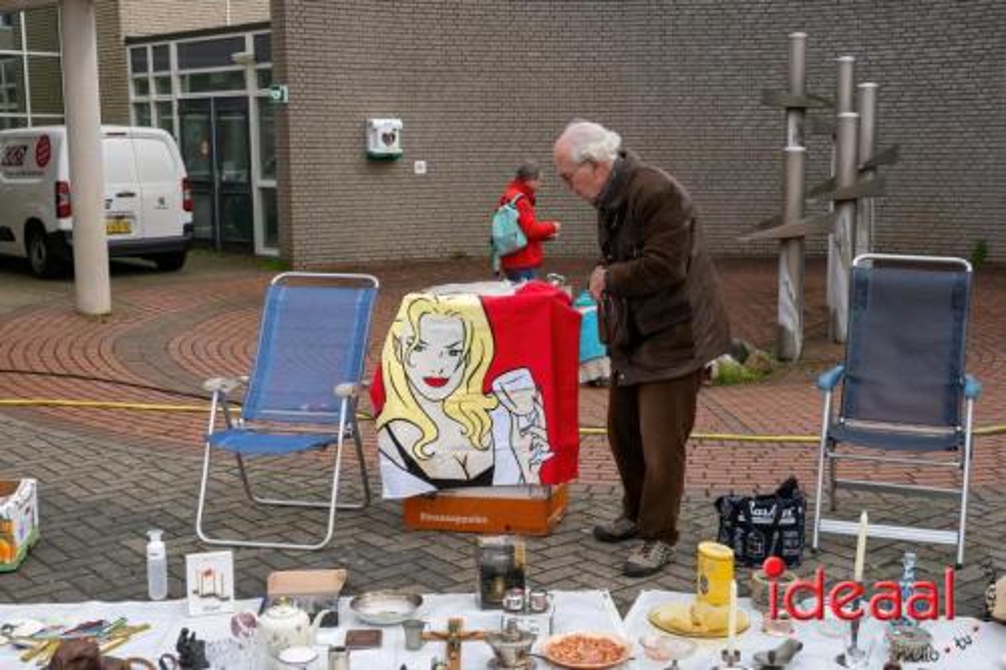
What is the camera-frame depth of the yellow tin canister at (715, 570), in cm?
418.0
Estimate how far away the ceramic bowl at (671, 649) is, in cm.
400.4
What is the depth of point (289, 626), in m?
3.859
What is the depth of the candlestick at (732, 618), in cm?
373.8
